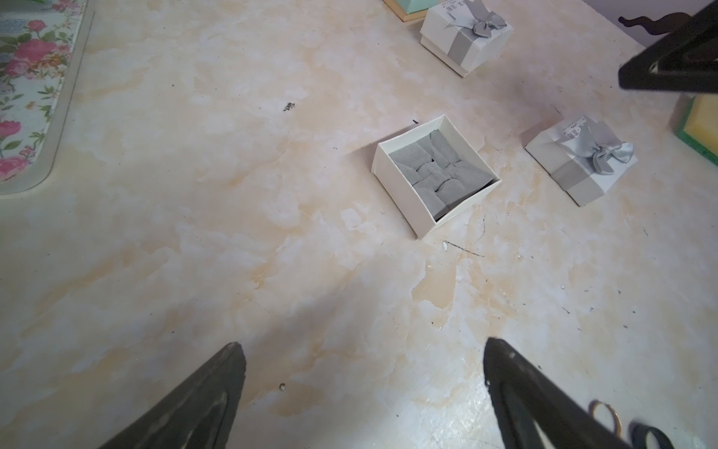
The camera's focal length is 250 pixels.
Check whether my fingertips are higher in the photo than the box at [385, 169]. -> No
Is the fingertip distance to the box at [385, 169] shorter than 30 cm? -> Yes
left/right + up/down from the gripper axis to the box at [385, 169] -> 1.9 cm to the right, then 2.7 cm up
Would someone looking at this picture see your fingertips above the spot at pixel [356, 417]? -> Yes
